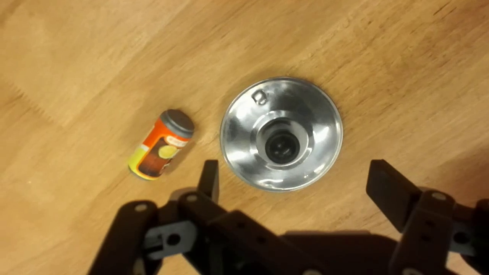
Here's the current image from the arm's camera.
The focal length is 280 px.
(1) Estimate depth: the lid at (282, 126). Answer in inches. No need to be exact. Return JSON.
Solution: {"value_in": 8}
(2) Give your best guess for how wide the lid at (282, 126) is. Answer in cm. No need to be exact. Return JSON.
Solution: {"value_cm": 9}
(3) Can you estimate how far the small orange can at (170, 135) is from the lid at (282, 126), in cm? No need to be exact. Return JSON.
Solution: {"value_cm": 8}
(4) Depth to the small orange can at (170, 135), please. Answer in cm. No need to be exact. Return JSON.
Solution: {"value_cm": 20}
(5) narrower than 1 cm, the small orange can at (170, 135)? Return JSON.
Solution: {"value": false}
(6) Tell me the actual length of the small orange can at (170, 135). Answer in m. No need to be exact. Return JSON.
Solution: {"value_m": 0.06}
